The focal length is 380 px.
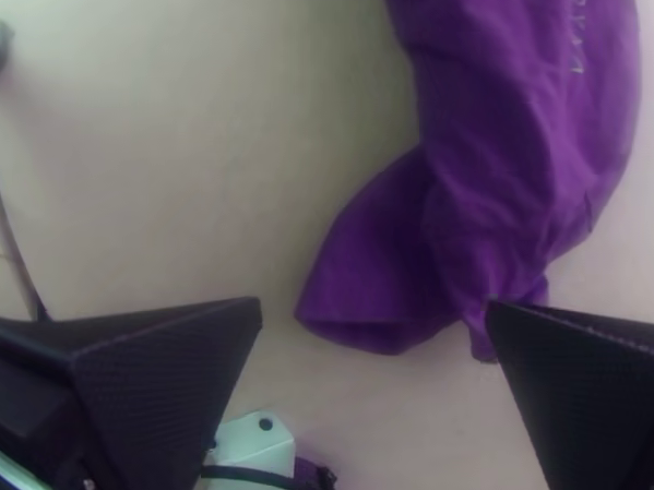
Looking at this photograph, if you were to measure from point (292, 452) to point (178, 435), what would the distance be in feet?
0.453

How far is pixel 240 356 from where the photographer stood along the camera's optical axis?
101 mm

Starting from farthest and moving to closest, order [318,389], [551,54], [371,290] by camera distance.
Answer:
[318,389], [371,290], [551,54]

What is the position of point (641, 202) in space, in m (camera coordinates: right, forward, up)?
(0.198, 0.175, 0.023)

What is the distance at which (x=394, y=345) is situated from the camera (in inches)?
6.63

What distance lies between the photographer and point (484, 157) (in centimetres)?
11.6

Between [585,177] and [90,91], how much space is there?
9.76 inches

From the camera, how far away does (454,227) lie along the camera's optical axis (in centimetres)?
12.5

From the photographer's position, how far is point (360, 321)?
153 mm

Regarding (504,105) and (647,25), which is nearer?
(504,105)

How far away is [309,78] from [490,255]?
115mm

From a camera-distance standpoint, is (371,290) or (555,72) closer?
(555,72)

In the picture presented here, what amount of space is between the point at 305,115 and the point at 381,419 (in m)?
0.166

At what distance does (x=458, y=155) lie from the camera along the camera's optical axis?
119 mm

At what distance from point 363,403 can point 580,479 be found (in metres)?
0.146

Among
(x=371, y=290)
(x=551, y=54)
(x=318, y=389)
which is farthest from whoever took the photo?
(x=318, y=389)

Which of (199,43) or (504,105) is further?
(199,43)

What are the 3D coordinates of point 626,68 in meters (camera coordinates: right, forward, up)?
(0.147, 0.126, 0.086)

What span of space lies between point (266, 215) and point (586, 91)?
16.1 cm

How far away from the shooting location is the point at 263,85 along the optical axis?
6.55 inches

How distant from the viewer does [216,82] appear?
166mm

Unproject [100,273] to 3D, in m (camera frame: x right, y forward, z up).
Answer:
(-0.126, 0.180, -0.018)

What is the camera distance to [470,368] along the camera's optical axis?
0.189 metres
